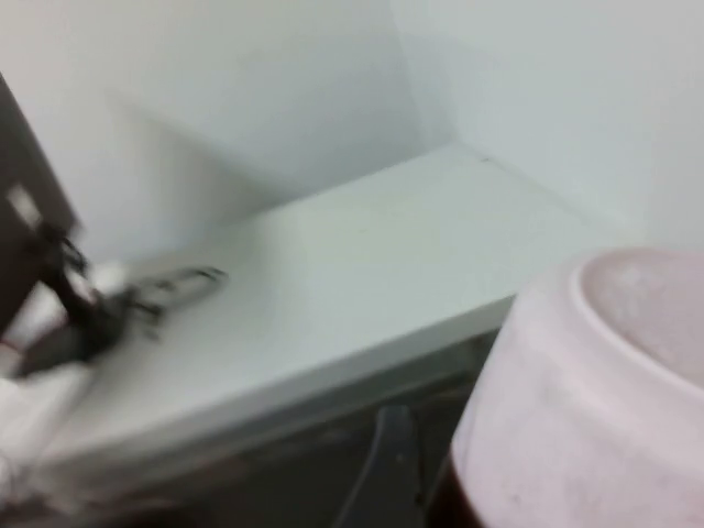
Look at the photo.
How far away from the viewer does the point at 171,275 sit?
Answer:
approximately 1093 millimetres
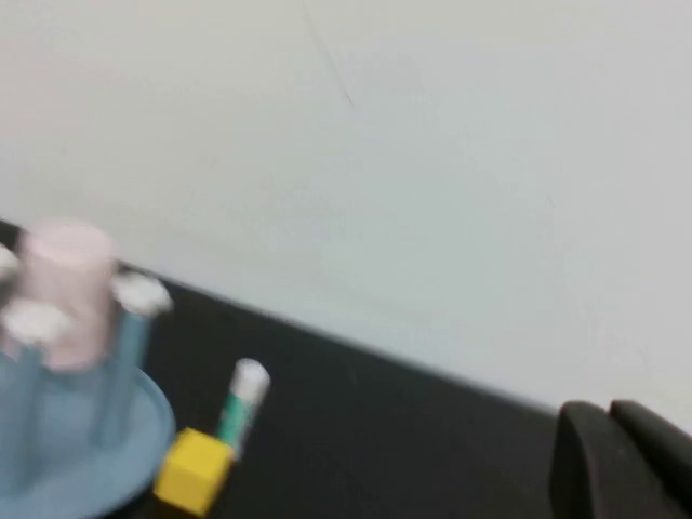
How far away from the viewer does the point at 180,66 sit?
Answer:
approximately 624 millimetres
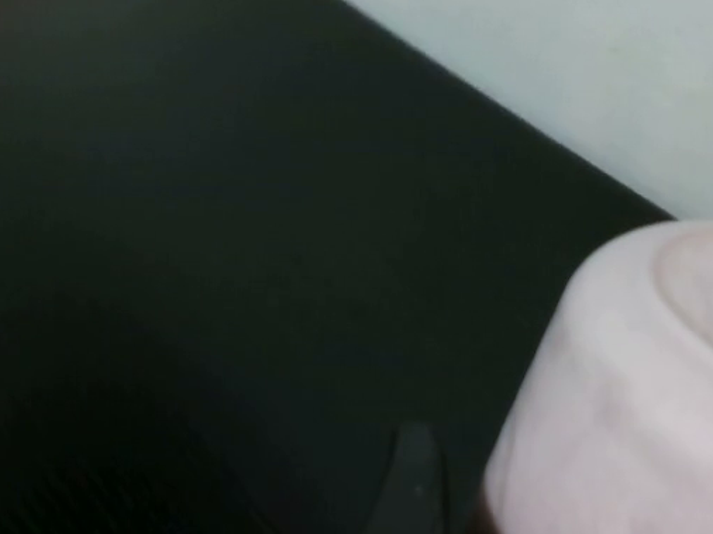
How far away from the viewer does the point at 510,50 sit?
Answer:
approximately 420 millimetres
